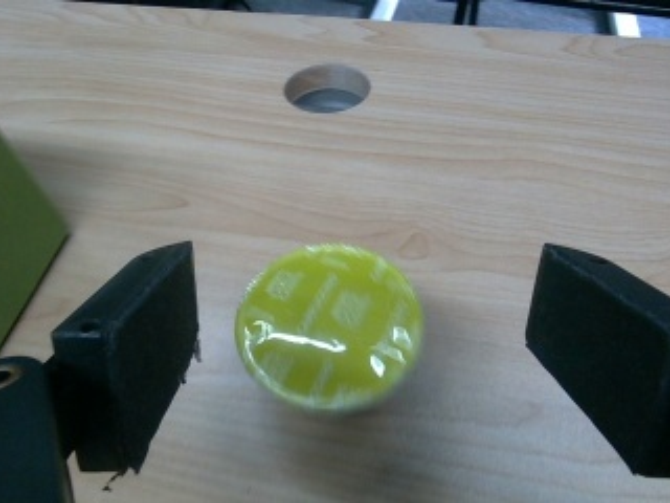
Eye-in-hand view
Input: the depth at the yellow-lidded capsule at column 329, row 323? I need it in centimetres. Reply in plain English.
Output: Looks like 12.4 cm.
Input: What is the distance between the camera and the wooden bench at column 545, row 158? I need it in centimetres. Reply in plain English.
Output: The depth is 22.1 cm.
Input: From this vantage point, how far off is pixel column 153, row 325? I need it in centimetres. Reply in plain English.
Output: About 7.7 cm from the camera.
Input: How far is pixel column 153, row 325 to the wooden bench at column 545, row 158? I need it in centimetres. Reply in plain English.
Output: About 20.3 cm.
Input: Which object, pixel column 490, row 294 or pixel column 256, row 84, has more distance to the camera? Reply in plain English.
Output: Pixel column 256, row 84, I'd say.
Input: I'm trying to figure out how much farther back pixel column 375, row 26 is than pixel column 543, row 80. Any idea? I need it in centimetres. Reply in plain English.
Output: Roughly 4.6 cm.
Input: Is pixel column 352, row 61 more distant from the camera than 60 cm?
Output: No.
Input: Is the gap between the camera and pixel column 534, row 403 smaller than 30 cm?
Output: Yes.
